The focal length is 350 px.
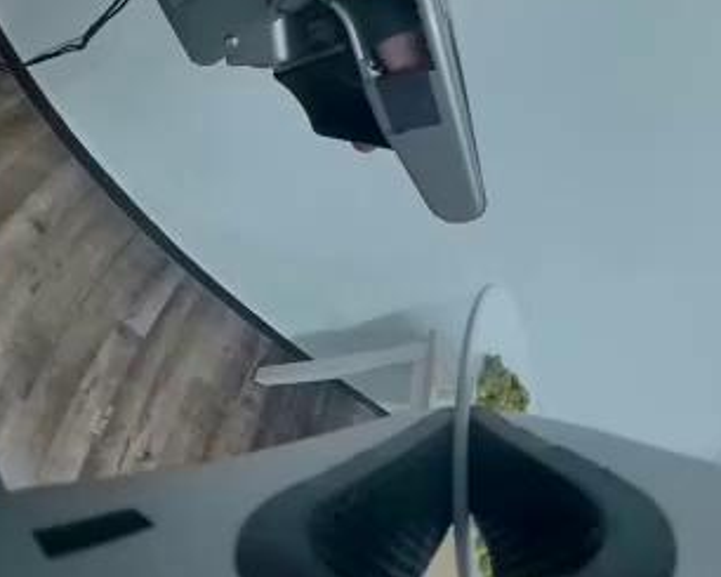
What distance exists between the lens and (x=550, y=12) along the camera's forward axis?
1.426ft

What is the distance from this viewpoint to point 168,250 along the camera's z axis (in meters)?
1.13

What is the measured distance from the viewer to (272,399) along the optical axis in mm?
1384

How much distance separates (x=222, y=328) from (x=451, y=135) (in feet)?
4.17

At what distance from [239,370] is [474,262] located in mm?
905

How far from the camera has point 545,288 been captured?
89.2cm

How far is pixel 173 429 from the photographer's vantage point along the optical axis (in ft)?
3.48

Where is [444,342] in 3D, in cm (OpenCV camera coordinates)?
(21.9, 15.0, 94.4)

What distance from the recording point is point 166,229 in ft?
3.64

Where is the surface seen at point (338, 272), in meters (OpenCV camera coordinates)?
(-0.064, -0.046, 1.035)

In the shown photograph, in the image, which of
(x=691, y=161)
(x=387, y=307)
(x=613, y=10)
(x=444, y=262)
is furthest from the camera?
(x=387, y=307)

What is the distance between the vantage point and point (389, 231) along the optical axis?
0.87 m

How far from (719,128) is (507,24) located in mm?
509

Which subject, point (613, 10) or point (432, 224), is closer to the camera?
point (613, 10)

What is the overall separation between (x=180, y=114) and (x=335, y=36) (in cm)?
81.0

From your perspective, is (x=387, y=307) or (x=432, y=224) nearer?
(x=432, y=224)

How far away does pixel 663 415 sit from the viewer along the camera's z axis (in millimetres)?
1439
